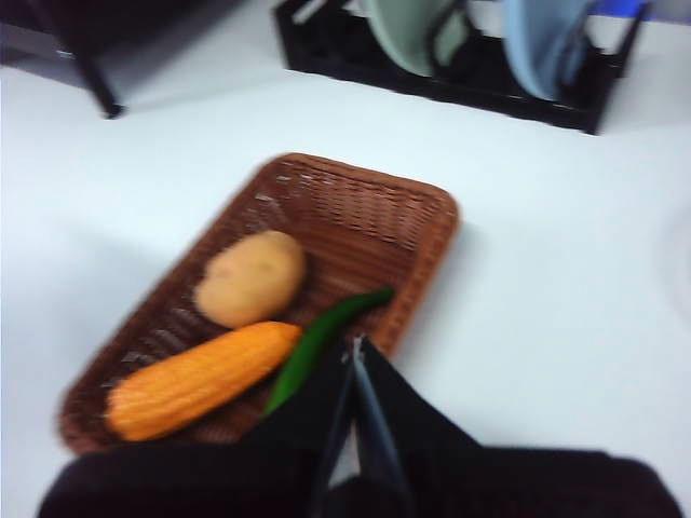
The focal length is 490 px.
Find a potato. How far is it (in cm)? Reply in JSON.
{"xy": [253, 280], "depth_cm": 37.0}
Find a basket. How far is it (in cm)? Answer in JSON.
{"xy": [373, 229], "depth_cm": 44.6}
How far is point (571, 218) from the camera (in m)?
0.451
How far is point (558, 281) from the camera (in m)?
0.413
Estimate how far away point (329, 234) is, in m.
0.460
